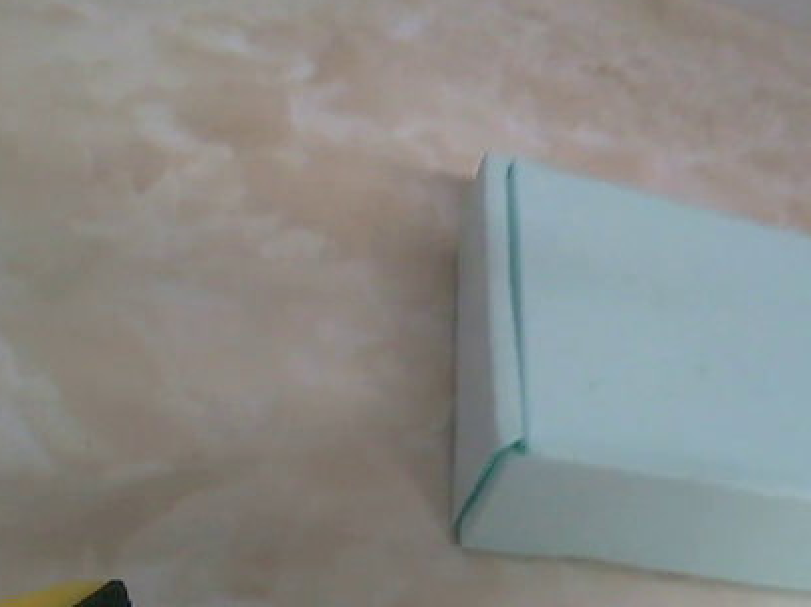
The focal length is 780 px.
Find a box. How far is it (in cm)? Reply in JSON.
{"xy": [704, 395], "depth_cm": 19.6}
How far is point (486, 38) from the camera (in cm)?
34.6
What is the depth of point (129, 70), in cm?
25.8
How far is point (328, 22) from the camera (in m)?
0.312
